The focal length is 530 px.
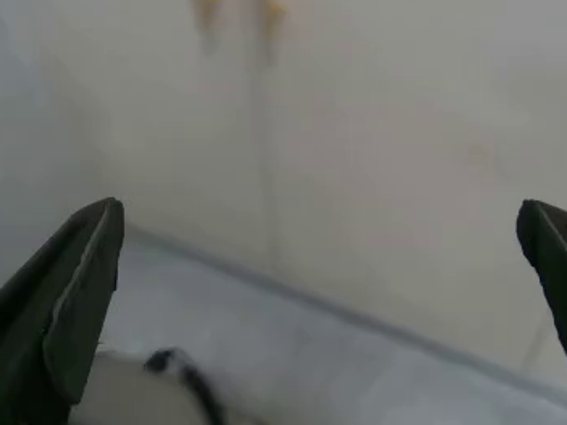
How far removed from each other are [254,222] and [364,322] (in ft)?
0.882

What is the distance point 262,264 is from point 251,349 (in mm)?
187

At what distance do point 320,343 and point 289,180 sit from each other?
297 mm

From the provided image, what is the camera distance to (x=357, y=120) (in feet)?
2.293

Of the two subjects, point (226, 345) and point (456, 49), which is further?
point (226, 345)

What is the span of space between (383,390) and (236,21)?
0.600 metres

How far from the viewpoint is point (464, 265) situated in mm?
781

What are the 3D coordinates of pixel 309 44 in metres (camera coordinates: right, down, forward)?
(0.032, -0.206, 0.654)

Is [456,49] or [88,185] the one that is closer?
[456,49]

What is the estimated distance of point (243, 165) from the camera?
2.861 ft

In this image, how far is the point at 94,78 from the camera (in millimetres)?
884

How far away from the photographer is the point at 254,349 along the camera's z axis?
0.920 metres

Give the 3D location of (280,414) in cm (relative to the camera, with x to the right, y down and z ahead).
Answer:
(-0.5, 32.2, 83.2)

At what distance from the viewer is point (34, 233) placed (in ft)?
3.291

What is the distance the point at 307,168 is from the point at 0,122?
0.532 m

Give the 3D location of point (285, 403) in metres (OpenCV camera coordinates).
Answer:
(0.003, 0.308, 0.844)

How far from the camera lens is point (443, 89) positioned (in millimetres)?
612

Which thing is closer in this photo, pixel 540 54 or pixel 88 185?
pixel 540 54

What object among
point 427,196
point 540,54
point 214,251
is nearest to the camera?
point 540,54

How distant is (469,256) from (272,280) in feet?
1.312

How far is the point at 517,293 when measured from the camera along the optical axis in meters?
0.768

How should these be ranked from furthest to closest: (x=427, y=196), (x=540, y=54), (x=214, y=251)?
(x=214, y=251) → (x=427, y=196) → (x=540, y=54)

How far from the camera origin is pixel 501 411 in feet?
2.637
